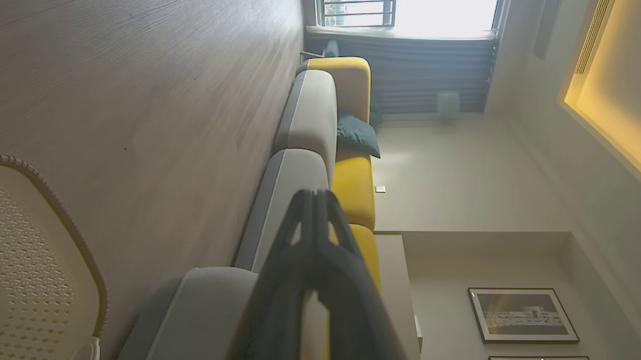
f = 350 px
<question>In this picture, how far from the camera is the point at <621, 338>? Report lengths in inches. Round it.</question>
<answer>It's roughly 87 in from the lens.</answer>
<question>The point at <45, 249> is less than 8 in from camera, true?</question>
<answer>No</answer>
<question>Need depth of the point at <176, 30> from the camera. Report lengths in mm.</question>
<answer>The point at <176, 30> sits about 985 mm away.</answer>
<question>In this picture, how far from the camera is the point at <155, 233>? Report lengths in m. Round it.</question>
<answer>0.89 m or so.</answer>
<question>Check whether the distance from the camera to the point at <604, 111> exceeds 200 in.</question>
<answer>No</answer>
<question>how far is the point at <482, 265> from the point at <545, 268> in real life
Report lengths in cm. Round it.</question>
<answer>Roughly 49 cm.</answer>
